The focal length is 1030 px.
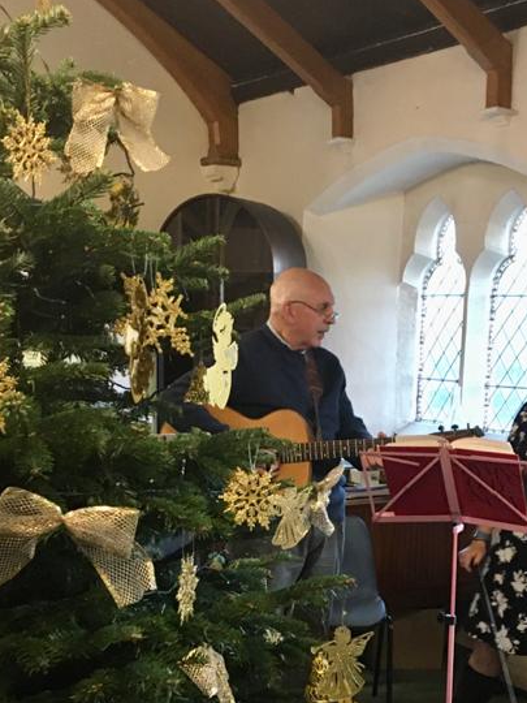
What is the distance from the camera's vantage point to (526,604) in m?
2.96

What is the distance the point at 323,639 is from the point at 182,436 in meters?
0.51

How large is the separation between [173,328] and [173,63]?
517 centimetres

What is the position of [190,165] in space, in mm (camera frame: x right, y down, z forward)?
(-440, -1122, 6549)

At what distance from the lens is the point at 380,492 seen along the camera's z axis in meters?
4.27

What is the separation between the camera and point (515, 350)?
4939 millimetres

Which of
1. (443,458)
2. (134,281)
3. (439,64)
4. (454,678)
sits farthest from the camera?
(439,64)

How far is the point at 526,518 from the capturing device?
243 centimetres

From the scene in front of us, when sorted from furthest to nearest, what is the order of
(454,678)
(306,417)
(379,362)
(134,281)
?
(379,362) → (454,678) → (306,417) → (134,281)

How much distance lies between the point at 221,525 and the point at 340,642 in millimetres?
287

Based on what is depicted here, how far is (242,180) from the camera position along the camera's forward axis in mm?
6420

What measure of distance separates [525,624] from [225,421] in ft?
3.52

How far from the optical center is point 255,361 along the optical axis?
2961 millimetres

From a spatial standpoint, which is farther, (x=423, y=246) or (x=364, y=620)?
(x=423, y=246)

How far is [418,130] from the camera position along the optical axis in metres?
4.88

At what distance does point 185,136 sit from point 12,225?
17.6ft

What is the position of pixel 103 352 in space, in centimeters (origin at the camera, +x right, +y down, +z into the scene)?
(-21, 0, 137)

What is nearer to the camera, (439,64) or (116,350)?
(116,350)

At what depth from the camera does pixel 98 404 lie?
4.71ft

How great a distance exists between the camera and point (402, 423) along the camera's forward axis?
569 cm

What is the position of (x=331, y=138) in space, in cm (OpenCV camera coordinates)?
(35, -108, 547)

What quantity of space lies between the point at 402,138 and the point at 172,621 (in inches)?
158

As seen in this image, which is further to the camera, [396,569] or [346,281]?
[346,281]
